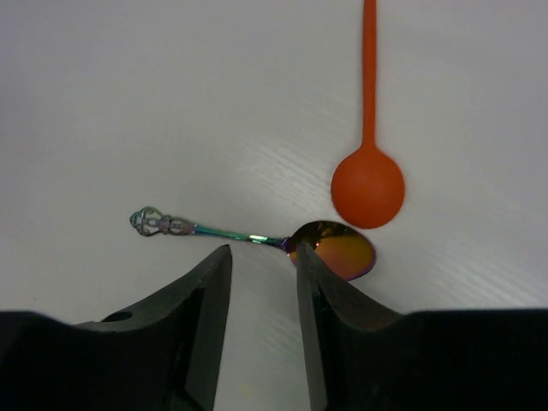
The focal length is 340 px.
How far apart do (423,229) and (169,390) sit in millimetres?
160

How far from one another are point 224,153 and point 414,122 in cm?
11.8

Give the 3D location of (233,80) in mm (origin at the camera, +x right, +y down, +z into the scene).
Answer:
(-28, -85, 227)

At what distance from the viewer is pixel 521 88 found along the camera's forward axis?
18.2 cm

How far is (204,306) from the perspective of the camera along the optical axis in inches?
3.71

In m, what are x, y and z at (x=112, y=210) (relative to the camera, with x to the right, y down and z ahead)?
(-0.116, 0.002, 0.239)

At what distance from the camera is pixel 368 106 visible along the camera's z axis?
0.20 m

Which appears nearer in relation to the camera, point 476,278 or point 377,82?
point 476,278

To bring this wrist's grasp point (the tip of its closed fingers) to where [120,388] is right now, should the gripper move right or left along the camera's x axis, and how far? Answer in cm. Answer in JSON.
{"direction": "left", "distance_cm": 1.9}

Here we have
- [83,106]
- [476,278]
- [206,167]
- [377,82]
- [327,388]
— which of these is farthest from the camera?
[83,106]

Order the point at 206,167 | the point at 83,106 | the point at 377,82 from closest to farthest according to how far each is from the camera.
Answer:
1. the point at 377,82
2. the point at 206,167
3. the point at 83,106

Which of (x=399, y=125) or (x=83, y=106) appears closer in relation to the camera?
(x=399, y=125)

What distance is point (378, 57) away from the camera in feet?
0.67

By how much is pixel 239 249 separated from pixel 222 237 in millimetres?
14

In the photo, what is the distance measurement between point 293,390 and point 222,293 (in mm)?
106

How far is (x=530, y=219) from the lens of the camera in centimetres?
17.4

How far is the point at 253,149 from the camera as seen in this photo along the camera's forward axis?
0.22 meters

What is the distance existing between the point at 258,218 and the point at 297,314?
6.2 cm

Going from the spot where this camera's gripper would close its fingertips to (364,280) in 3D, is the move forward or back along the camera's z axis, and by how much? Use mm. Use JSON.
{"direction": "forward", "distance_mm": 42}

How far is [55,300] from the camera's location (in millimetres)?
242

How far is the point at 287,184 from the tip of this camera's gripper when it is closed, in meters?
0.07

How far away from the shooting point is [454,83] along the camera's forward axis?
19.1 centimetres

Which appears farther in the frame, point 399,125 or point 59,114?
point 59,114

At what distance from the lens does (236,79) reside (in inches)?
8.93

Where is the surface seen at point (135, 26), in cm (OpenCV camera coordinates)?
(-10.6, -13.7, 25.4)

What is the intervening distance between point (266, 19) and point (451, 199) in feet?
0.54

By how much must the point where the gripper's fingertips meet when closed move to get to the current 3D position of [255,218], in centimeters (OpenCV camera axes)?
(-0.7, -1.2, 6.2)
